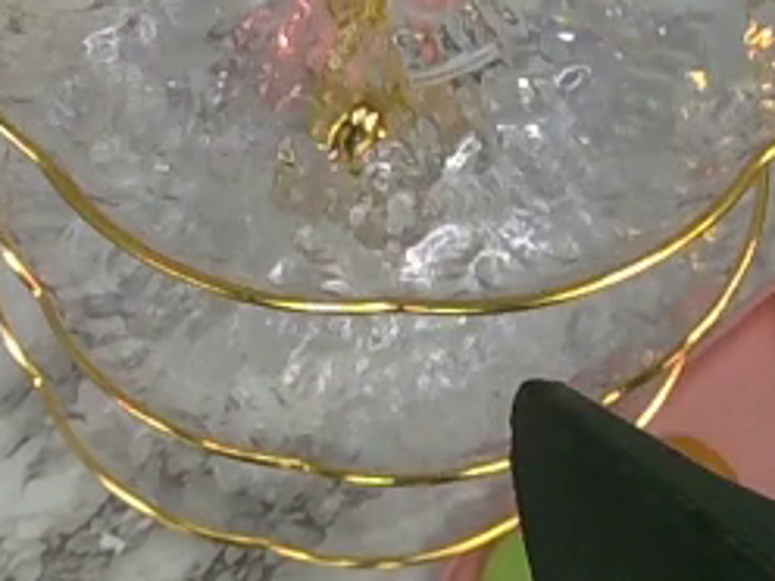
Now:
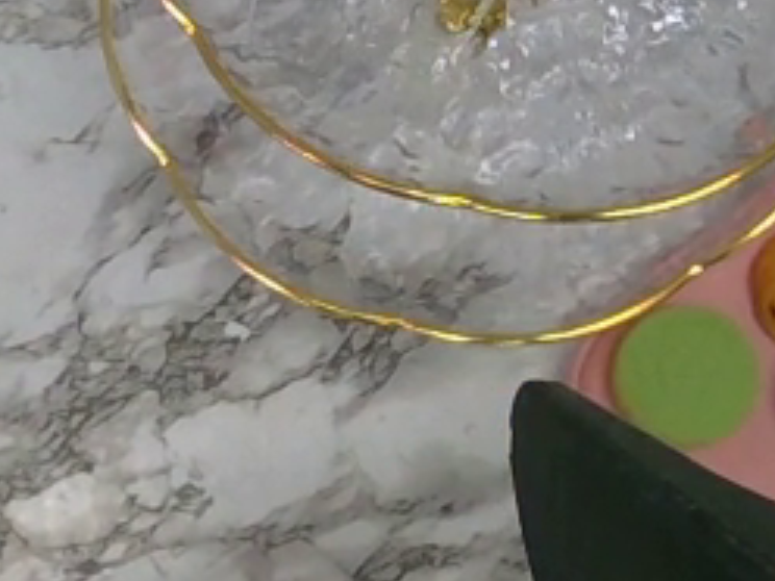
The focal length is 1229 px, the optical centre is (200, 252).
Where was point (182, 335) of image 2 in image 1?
[58, 547]
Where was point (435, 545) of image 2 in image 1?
out of view
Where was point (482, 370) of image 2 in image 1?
out of view
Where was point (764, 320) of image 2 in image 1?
hidden
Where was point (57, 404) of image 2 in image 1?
out of view
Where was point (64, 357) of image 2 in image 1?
out of view
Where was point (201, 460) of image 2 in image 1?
out of view
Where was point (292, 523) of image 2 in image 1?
out of view
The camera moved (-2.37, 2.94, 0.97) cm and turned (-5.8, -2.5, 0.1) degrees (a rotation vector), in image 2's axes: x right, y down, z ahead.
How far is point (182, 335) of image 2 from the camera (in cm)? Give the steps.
Match in image 1: (58, 547)
Lens distortion: small
Without the rotation = (58, 547) rotated by (5.8, 2.5, -0.1) degrees = (115, 417)
Shift in y = 417 - 335 = 82 px
Pixels from centre = 417 - 252 = 165 px
Depth = (focal length * move down - pixels from centre * move ahead) / shift = (1229 * 2.94 - 165 * 0.97) / 82 = (3613.26 - 160.05) / 82 = 3453.21 / 82 = 42.1 cm
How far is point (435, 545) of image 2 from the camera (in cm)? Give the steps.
Match in image 1: out of view, so can't triangulate
Depth by eye ≈ 39.9 cm
